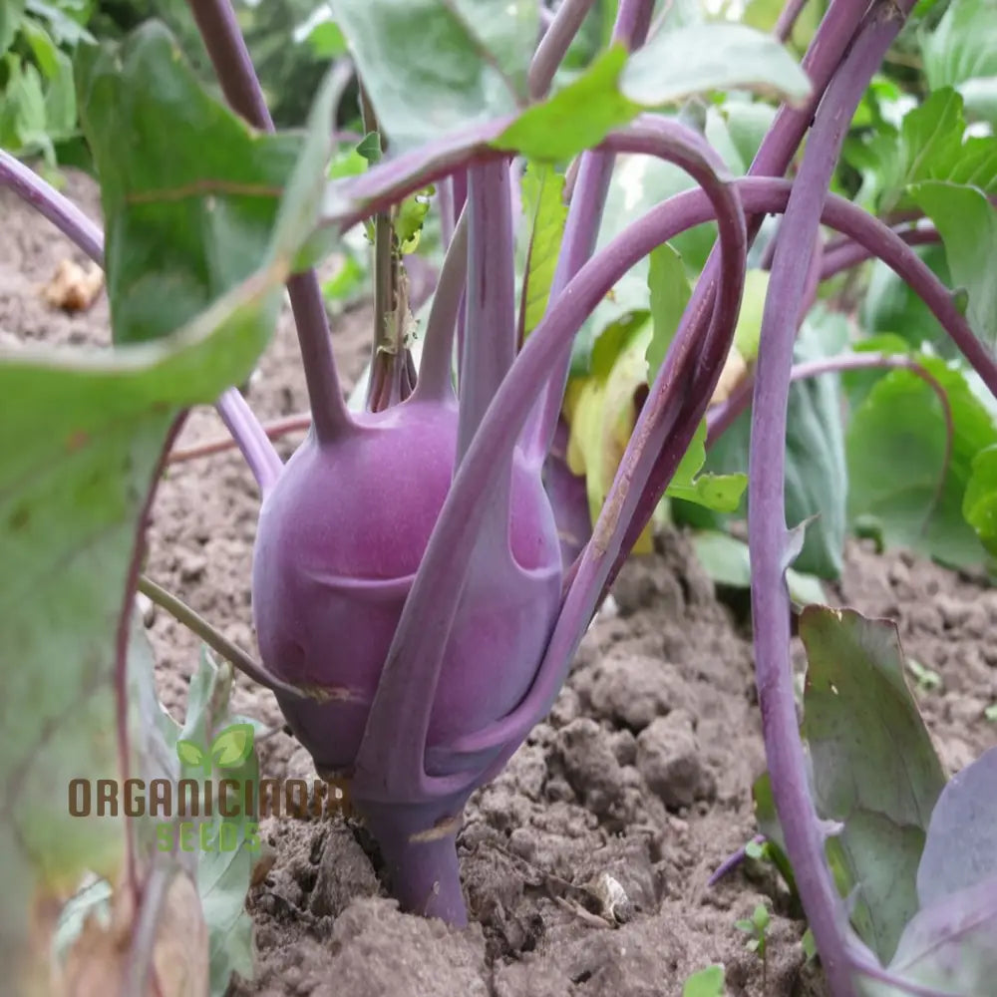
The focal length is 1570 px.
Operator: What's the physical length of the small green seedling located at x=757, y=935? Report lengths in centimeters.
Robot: 2.1 cm
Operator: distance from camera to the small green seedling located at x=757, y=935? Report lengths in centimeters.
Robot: 40.5 cm
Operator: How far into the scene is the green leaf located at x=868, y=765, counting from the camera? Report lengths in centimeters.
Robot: 37.0 cm
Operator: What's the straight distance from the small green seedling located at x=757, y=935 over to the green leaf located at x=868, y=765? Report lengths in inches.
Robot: 2.5 in
